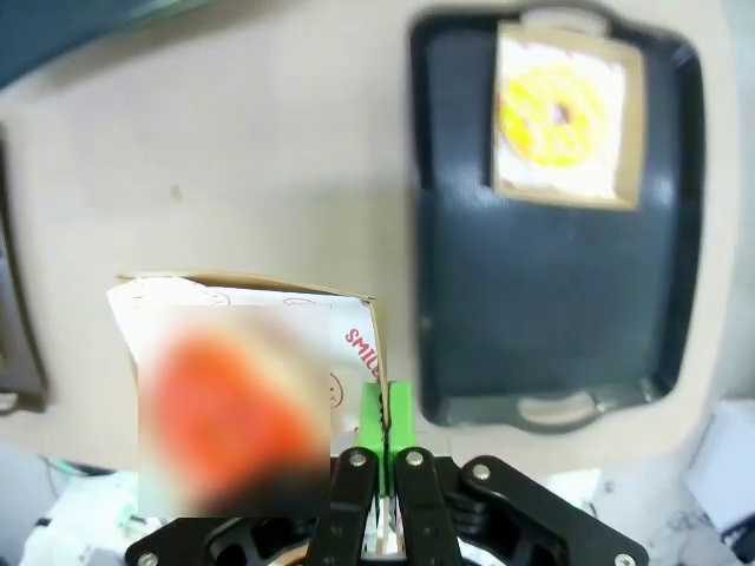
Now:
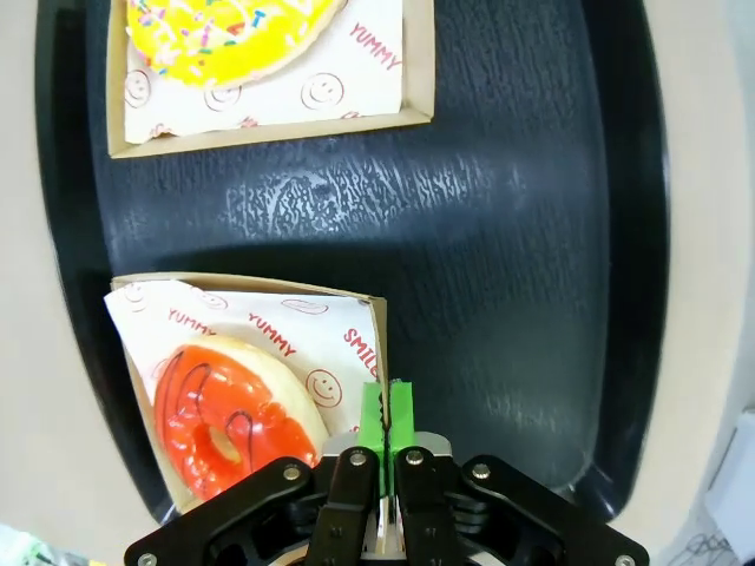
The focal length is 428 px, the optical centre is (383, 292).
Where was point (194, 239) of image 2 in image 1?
[497, 238]
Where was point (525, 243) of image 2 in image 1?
[641, 253]
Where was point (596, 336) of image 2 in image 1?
[663, 298]
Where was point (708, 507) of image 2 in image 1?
[688, 485]
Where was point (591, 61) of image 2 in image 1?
[674, 173]
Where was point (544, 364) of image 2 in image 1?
[641, 310]
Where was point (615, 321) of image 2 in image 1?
[672, 291]
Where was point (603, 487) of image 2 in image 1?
[663, 379]
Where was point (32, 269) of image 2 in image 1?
[350, 243]
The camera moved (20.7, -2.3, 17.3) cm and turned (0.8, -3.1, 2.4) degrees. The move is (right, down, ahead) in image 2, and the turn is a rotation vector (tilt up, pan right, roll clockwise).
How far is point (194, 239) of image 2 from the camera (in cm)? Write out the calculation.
In image 1: (497, 238)
Lens distortion: too large to triangulate
Depth: about 18.8 cm
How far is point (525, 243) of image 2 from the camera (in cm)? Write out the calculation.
In image 1: (641, 253)
Lens distortion: too large to triangulate
Depth: about 17.9 cm
